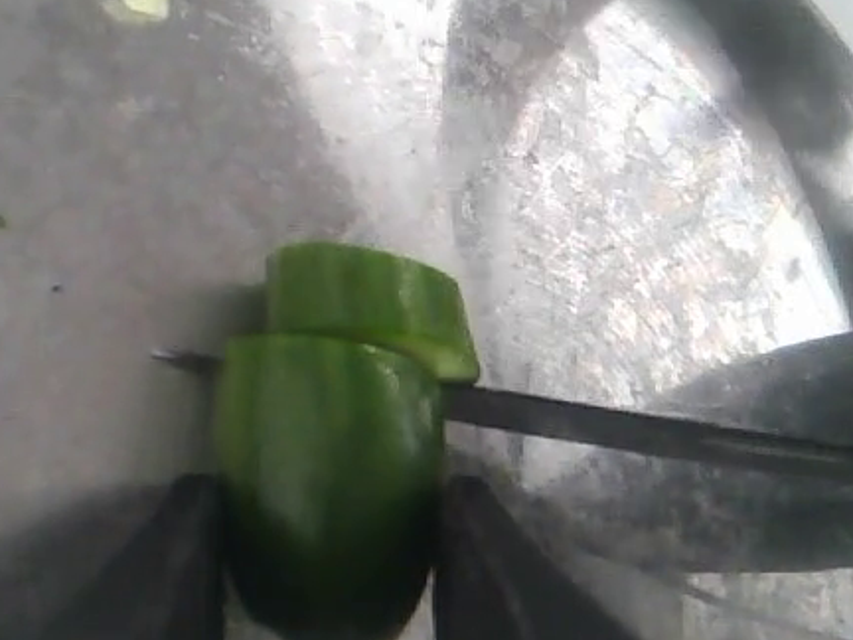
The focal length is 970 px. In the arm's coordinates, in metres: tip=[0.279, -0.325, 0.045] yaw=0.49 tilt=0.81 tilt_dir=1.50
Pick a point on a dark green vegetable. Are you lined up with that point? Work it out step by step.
Dark green vegetable: pixel (330, 488)
Going straight down, the gripper lands at: (331, 546)
Gap right in the picture ≈ -0.007 m
Gap up in the picture ≈ 0.005 m
Picture right, in the arm's axes = (cos(yaw), sin(yaw)) = (cos(0.49), sin(0.49)) = (0.882, 0.471)
Picture up, in the arm's axes = (-sin(yaw), cos(yaw)) = (-0.471, 0.882)
Move = gap right × picture right + gap up × picture up = -0.007 × (0.882, 0.471) + 0.005 × (-0.471, 0.882) = (-0.009, 0.001) m
Goal = tip + move = (0.279, -0.325) + (-0.009, 0.001) = (0.270, -0.324) m
Distance to move = √((-0.009)² + 0.001²) = 0.009 m
Lined up (within 0.02 m)? 0.009 < 0.02, so yes
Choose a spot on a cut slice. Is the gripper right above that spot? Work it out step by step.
Cut slice: pixel (370, 301)
Going straight down, the gripper lands at: (331, 546)
Gap right in the picture ≈ -0.001 m
Gap up in the picture ≈ 0.028 m
Picture right, in the arm's axes = (cos(yaw), sin(yaw)) = (cos(0.49), sin(0.49)) = (0.882, 0.471)
Picture up, in the arm's axes = (-sin(yaw), cos(yaw)) = (-0.471, 0.882)
Move = gap right × picture right + gap up × picture up = -0.001 × (0.882, 0.471) + 0.028 × (-0.471, 0.882) = (-0.014, 0.024) m
Goal = tip + move = (0.279, -0.325) + (-0.014, 0.024) = (0.265, -0.301) m
Distance to move = √((-0.014)² + 0.024²) = 0.028 m
Lined up (within 0.02 m)? 0.028 ≥ 0.02, so no
